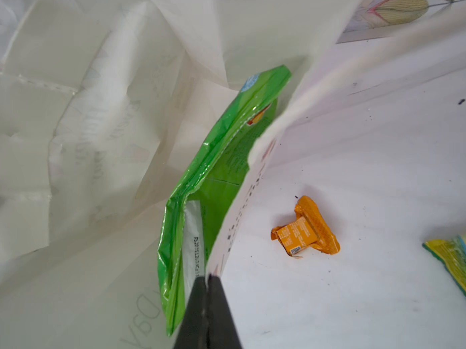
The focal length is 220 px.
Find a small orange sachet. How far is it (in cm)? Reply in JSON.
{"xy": [306, 232], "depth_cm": 28.4}
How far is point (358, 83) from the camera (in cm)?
33.4
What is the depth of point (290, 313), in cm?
27.8
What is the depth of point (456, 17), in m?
0.310
